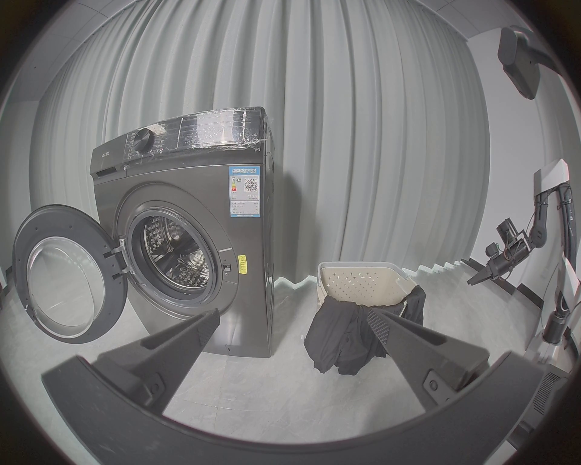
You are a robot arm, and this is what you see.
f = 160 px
nearer of the point at column 352, row 270 and the point at column 278, row 303: the point at column 352, row 270
closer one (the drum at column 175, row 250, the point at column 290, row 289): the drum at column 175, row 250
farther target (the point at column 183, row 171, the point at column 290, row 116): the point at column 290, row 116
distance camera to the point at column 273, row 102: 26.9 inches
measured depth of the point at column 314, row 117: 29.1 inches
